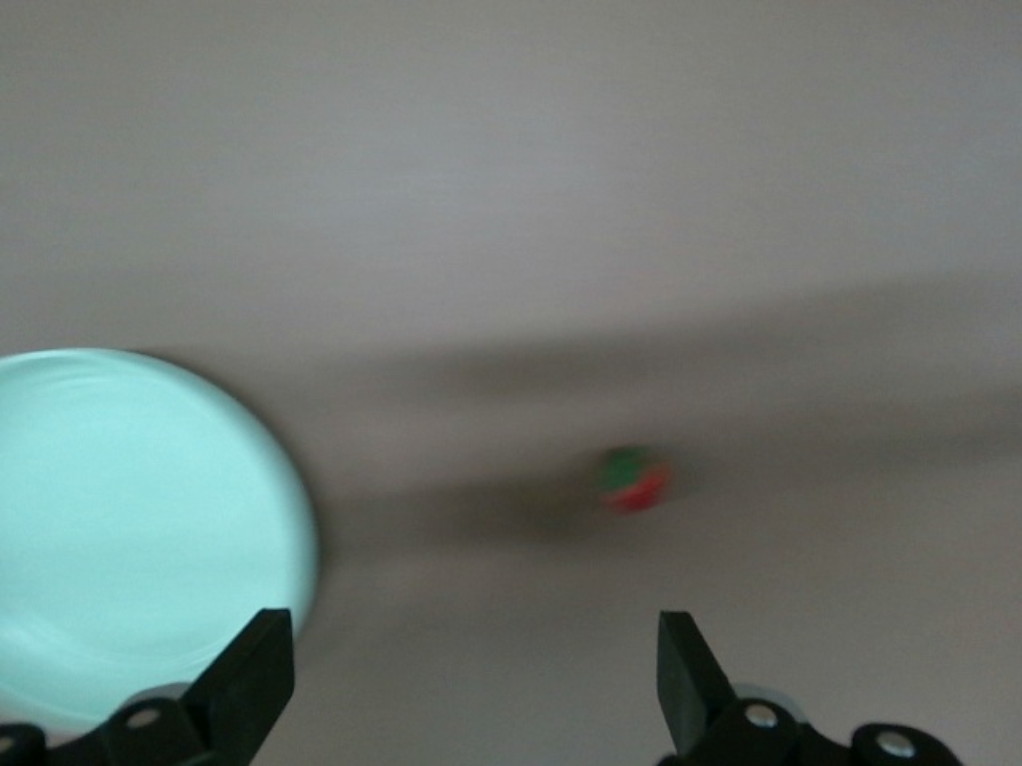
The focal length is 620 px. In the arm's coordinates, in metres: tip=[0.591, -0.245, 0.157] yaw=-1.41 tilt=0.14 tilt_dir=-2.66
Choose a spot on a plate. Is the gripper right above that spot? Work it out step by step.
Plate: at (157, 522)
Going straight down, the gripper lands at: (481, 441)
Offset right in the image ≈ -0.169 m
Offset up in the image ≈ -0.035 m
Image right, in the arm's axes = (cos(yaw), sin(yaw)) = (cos(-1.41), sin(-1.41)) = (0.160, -0.987)
Image up, in the arm's axes = (-sin(yaw), cos(yaw)) = (0.987, 0.160)
Move = offset right * image right + offset up * image up = -0.169 * (0.160, -0.987) + (-0.035) * (0.987, 0.160) = (-0.062, 0.161) m
Goal = tip + move = (0.591, -0.245) + (-0.062, 0.161) = (0.529, -0.084) m
Length of the move = sqrt((-0.062)^2 + 0.161^2) = 0.173 m
Lined up (within 0.02 m)? 0.173 >= 0.02, so no
